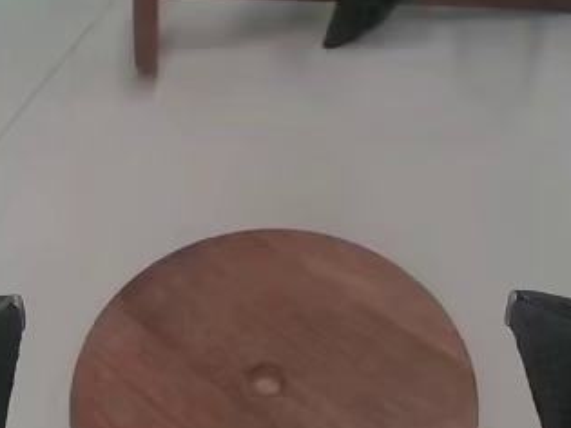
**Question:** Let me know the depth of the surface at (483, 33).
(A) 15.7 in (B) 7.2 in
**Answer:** A

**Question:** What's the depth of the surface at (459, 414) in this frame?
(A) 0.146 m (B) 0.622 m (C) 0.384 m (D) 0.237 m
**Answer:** D

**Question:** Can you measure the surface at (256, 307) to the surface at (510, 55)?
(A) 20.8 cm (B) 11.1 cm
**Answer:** A

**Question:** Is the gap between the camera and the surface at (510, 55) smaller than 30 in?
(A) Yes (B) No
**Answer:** A

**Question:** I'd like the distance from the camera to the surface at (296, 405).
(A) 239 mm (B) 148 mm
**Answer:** A

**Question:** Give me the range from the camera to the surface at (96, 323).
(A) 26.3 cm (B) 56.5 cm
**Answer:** A

